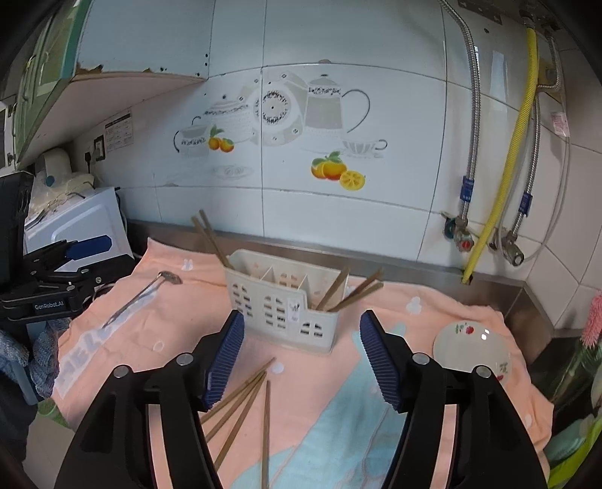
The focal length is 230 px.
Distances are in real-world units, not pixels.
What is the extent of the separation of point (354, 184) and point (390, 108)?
0.16 metres

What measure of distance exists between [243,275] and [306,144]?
251 mm

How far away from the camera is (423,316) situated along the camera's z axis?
433 mm

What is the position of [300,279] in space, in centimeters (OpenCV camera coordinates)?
(0.0, 3.9, 38.1)

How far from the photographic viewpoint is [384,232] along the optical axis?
42.4 cm

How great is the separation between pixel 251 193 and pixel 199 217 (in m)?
0.16

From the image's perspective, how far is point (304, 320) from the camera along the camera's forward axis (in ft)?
1.12

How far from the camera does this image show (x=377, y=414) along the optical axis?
274 mm

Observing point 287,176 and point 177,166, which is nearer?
point 287,176

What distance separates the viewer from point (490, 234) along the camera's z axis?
1.143ft

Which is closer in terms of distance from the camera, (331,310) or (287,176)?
(331,310)

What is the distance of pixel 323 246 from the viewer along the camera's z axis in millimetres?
472

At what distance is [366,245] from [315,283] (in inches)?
5.77

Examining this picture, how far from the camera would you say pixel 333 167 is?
1.279ft

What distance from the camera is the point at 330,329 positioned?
34.5cm

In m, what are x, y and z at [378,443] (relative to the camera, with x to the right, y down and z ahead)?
(0.110, 0.264, 0.231)

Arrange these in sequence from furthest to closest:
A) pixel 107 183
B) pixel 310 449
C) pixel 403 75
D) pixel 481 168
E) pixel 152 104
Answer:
pixel 107 183 > pixel 152 104 > pixel 481 168 > pixel 403 75 > pixel 310 449
